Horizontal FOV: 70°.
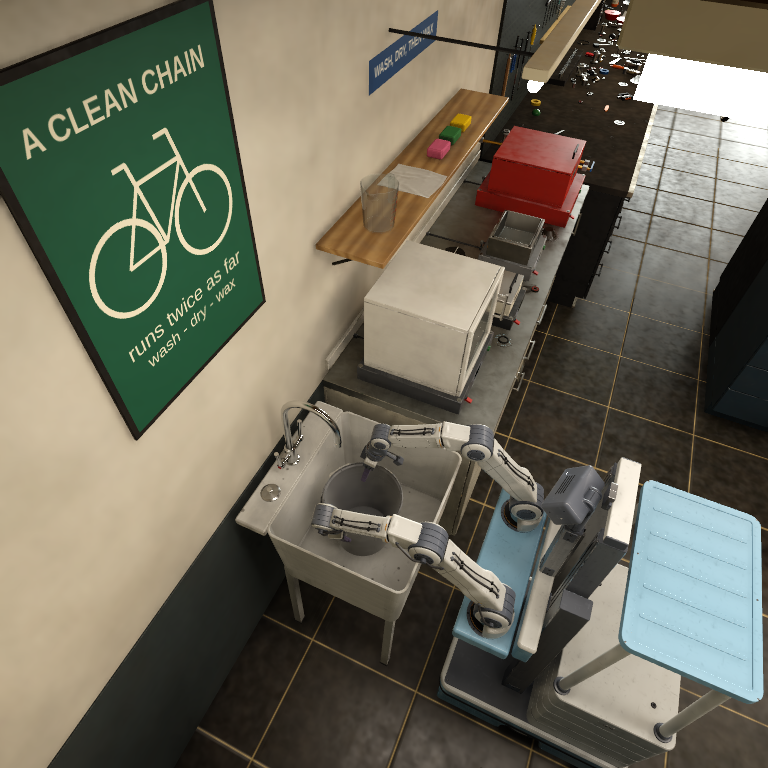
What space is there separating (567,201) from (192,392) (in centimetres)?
232.0

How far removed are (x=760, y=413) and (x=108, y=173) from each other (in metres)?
3.32

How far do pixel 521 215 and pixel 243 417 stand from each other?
174.0 centimetres

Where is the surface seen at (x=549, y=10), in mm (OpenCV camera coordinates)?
(1158, -2613, 3813)

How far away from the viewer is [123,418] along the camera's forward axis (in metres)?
1.15

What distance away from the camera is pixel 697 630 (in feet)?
4.28

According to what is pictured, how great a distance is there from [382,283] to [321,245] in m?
0.29

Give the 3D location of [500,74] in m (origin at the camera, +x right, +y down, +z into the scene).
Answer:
(0.667, -1.771, 3.118)

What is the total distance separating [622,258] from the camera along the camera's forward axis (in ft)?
13.91

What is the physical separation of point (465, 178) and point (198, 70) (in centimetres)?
245.2

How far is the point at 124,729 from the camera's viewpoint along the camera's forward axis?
62.55 inches

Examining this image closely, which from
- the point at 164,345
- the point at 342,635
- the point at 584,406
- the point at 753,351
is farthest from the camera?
the point at 584,406

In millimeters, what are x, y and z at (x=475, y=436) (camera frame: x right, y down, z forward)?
(265, 152, 1579)

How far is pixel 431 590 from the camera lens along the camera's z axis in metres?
2.50

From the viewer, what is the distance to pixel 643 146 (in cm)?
352.8

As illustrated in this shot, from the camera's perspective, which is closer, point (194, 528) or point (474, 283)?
point (194, 528)

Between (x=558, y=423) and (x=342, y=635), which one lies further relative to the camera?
(x=558, y=423)

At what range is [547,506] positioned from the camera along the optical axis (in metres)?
1.36

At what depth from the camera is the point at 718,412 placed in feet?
10.47

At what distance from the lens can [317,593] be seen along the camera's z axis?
2.47 m

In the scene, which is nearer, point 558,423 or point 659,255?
point 558,423

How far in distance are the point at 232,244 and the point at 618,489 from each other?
3.592 ft

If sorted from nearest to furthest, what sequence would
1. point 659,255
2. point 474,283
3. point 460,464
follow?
1. point 474,283
2. point 460,464
3. point 659,255
